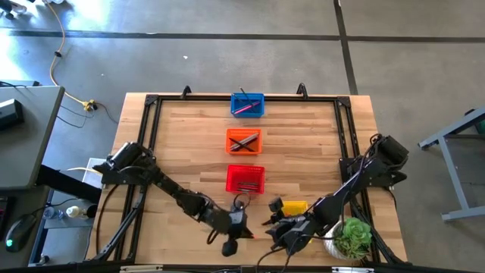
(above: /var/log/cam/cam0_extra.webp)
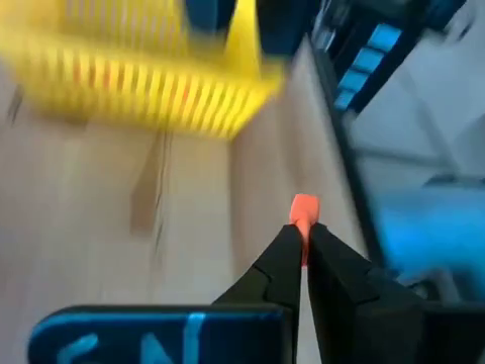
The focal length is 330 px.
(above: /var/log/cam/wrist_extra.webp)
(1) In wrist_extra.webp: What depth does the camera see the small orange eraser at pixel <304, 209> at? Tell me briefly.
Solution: Somewhere near 0.102 m.
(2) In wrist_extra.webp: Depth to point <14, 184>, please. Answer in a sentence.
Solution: It's about 0.175 m away.
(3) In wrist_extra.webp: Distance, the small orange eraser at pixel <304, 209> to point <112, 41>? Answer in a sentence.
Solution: It comes to 0.224 m.
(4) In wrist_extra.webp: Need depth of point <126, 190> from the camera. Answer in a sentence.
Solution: It's roughly 0.190 m from the lens.
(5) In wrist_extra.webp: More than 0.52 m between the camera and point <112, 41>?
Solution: no
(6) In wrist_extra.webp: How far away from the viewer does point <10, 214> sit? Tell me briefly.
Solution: Maybe 0.167 m.
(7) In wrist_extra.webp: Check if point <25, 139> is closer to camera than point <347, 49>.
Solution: yes
